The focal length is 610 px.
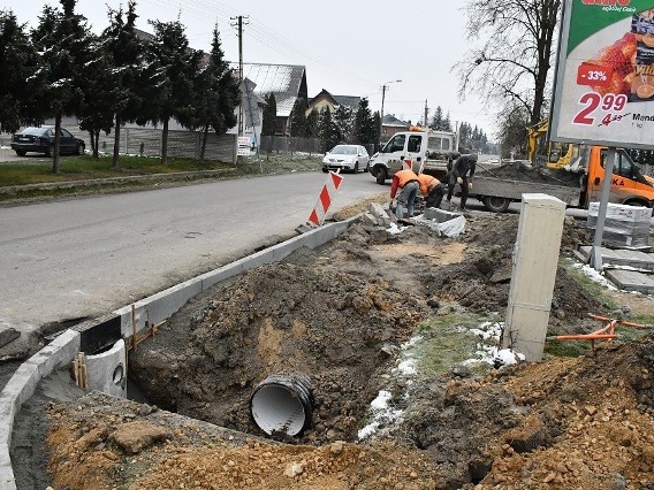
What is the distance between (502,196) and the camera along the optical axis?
60.9 feet

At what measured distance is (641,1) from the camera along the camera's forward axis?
893 centimetres

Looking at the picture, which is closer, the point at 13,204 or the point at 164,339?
the point at 164,339

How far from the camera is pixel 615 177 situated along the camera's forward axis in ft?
58.1

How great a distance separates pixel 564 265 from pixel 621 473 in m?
7.38

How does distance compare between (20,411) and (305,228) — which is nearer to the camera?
(20,411)

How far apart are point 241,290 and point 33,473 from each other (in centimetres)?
341

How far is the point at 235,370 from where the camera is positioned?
6.02m

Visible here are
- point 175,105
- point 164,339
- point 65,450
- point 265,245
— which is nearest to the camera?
point 65,450

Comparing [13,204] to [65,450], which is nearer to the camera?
[65,450]

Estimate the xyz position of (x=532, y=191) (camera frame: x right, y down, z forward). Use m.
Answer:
(6.01, -1.57, 17.90)

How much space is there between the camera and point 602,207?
981cm

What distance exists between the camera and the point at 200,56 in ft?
92.2

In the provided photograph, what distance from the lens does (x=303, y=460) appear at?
12.0ft

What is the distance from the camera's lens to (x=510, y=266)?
27.0 feet

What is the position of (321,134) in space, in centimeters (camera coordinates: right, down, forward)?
(-54, -1163, 6419)

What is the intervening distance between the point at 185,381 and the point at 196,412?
0.32 metres

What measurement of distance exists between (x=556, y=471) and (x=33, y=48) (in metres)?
17.0

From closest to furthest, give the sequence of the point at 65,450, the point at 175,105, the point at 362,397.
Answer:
1. the point at 65,450
2. the point at 362,397
3. the point at 175,105

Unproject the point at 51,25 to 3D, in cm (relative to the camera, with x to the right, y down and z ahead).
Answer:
(-875, -696, 1950)

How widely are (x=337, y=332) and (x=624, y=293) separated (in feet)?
14.4

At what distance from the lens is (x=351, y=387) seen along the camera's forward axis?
554 cm

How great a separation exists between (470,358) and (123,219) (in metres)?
9.70
